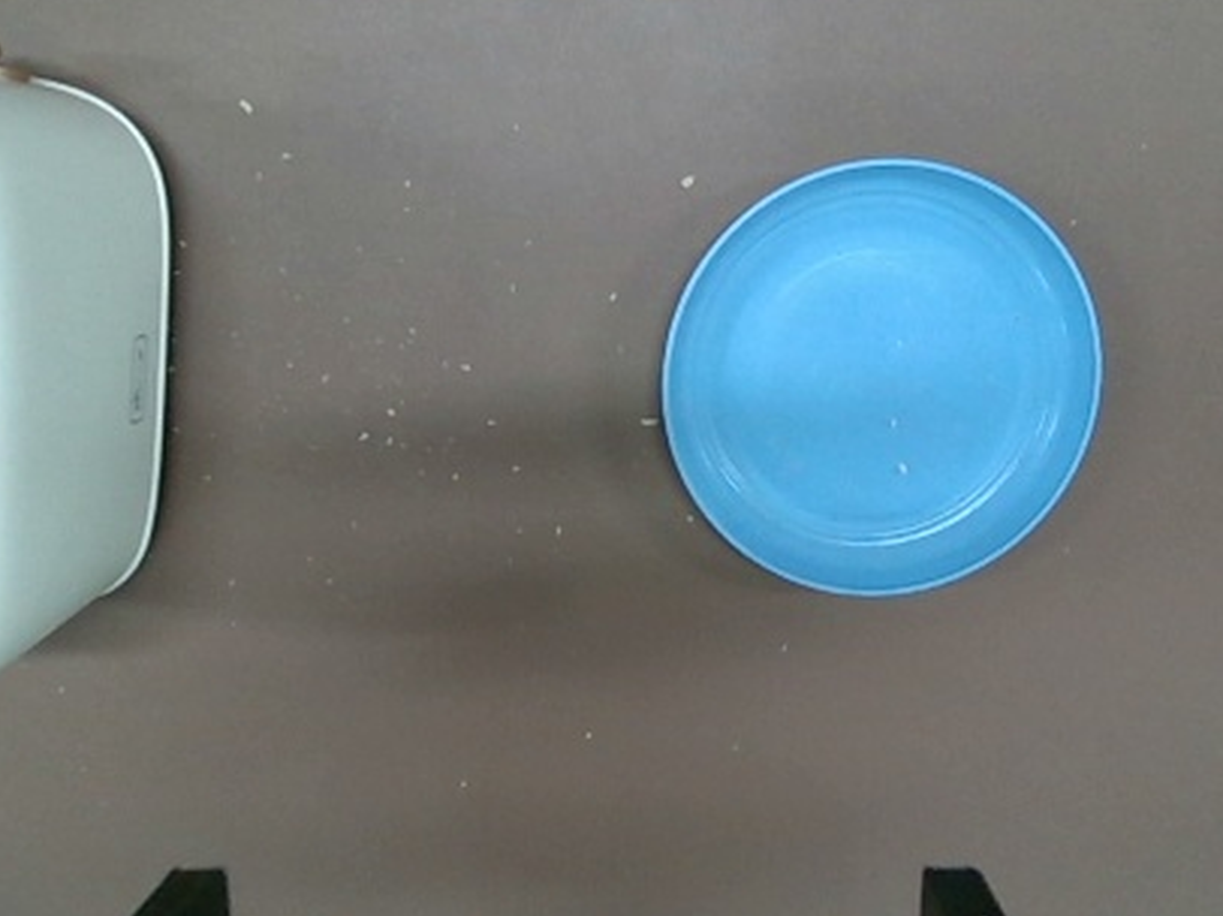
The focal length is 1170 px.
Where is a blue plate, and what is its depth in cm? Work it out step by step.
Position in the image: (881, 354)
Edge pixels: (882, 161), (882, 595)
Size in pixels = 595 - 161 = 434 px
Real size ≈ 20.0 cm
Depth = focal length × real size / size in pixels = 1170 × 20.0 / 434 = 53.9 cm
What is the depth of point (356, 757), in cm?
58.5
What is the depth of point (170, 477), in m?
0.547
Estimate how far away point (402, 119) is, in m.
0.515
